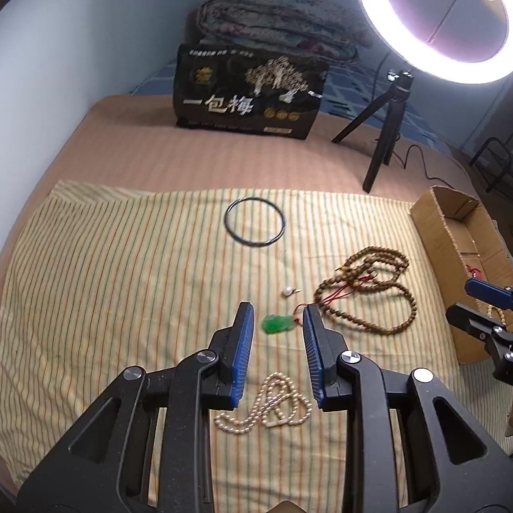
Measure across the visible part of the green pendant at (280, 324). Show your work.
True span ≈ 3.3 cm
Edges: (261, 324), (296, 324)
Span in the image = 296 - 261 = 35 px
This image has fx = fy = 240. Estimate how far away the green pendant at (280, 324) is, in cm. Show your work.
Distance from the camera = focal length * true span / span in the image = 240 * 3.3 / 35 = 22.6 cm
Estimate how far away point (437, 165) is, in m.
0.49
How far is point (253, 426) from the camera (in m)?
0.17
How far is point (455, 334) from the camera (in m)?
0.24
